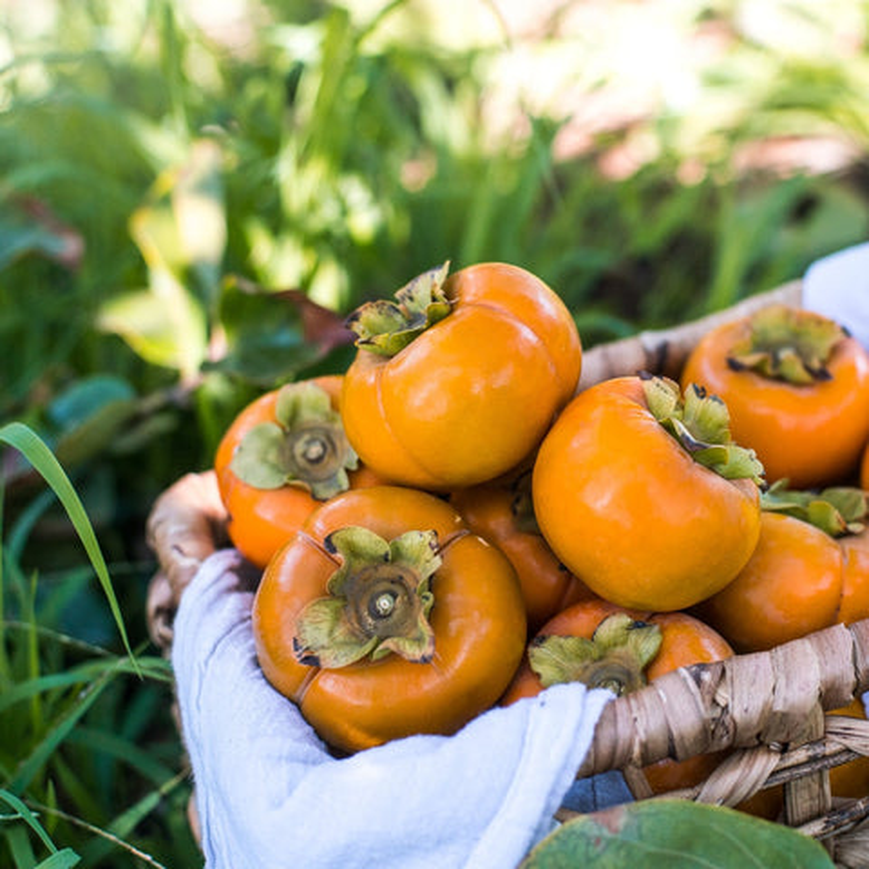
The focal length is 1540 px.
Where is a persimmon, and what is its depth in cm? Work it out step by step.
Location: (388, 620)
Edges: (254, 620), (522, 620)
Apparent size = 522 - 254 = 268 px
Physical size ~ 7.4 cm
Depth = focal length * physical size / apparent size = 1540 * 7.4 / 268 = 42.5 cm
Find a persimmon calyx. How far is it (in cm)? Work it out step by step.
Location: (372, 600)
Edges: (314, 665), (435, 533)
Apparent size = sqrt((435 - 314)**2 + (665 - 533)**2) = 179 px
Physical size ~ 4.9 cm
Depth = focal length * physical size / apparent size = 1540 * 4.9 / 179 = 42.2 cm
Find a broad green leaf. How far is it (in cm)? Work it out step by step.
Location: (160, 324)
Edges: (109, 301), (203, 348)
Apparent size = sqrt((203 - 109)**2 + (348 - 301)**2) = 105 px
Physical size ~ 4.6 cm
Depth = focal length * physical size / apparent size = 1540 * 4.6 / 105 = 67.5 cm
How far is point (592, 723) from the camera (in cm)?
39.3
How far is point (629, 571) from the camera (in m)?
0.42
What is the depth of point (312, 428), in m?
0.50
